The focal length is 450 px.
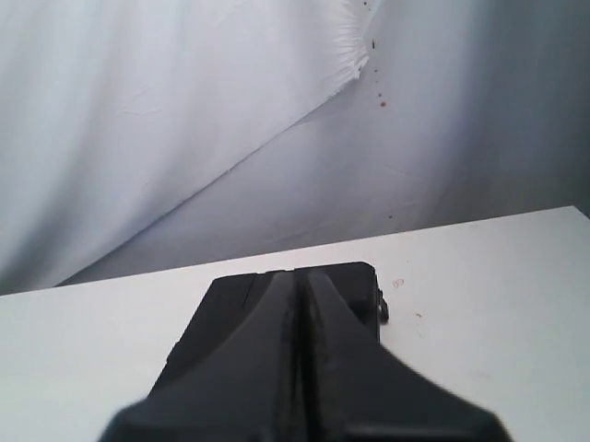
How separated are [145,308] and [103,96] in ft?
1.544

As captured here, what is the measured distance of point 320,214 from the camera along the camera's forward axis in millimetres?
1025

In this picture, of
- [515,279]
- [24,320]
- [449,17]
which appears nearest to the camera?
[515,279]

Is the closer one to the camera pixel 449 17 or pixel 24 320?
pixel 24 320

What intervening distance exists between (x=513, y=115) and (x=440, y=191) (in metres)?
0.205

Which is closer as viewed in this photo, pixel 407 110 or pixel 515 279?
pixel 515 279

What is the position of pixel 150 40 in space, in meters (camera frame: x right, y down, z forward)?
(-0.274, -0.311, 0.876)

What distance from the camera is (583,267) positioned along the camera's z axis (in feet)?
1.823

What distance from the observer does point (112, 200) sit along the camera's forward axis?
40.02 inches

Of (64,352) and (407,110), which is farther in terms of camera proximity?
(407,110)

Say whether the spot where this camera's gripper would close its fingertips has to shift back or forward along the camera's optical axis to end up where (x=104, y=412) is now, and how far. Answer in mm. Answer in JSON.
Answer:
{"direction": "forward", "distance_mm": 382}

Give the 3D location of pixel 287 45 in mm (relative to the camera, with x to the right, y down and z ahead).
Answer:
(-13, -298, 867)

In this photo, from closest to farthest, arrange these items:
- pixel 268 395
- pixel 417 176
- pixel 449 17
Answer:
pixel 268 395
pixel 449 17
pixel 417 176

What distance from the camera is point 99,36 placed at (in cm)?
87.4

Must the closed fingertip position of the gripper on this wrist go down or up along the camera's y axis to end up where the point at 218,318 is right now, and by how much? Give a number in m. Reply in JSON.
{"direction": "down", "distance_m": 0.099}

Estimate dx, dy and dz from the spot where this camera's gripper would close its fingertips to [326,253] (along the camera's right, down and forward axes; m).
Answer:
(0.050, 0.046, 0.586)

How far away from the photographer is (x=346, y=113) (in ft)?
3.033

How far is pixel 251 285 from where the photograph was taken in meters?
0.565

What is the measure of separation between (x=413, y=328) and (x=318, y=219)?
1.734ft

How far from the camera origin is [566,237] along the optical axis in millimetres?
615

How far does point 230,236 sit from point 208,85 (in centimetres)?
34.8

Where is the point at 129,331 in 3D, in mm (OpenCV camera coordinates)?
(-227, 178, 632)

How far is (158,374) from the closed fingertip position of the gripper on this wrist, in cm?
48.1

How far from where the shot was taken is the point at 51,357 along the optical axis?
614 mm

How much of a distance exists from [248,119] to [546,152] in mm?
617

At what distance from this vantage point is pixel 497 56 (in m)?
0.867

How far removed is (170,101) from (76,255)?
1.479 feet
